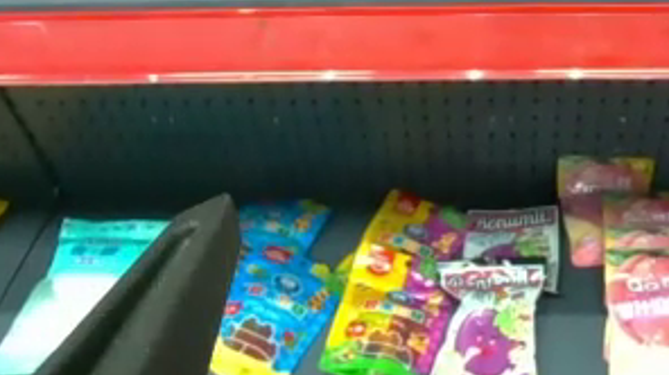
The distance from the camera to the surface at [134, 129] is 36.3 in.
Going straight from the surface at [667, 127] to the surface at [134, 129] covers 24.0 in.
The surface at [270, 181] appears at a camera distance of 36.5 in.
